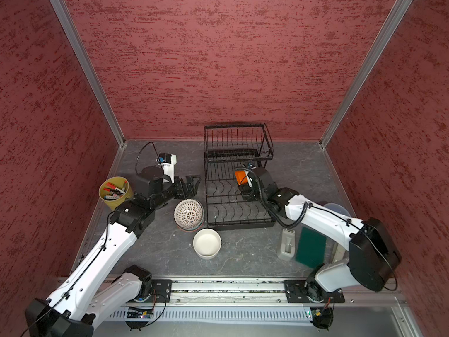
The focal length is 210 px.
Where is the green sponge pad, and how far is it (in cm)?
(311, 249), 85.2 cm
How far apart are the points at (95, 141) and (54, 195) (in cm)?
33.9
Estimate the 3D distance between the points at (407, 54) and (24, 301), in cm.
148.3
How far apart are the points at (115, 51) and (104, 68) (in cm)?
11.1
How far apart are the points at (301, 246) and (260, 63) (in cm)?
78.0
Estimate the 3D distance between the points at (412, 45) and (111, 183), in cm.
122.4
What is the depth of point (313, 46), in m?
0.866
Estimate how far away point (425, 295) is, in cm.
67.3
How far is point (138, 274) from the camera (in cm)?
65.2
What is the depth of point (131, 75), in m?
0.966
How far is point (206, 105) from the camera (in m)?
1.081
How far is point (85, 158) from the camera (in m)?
0.929
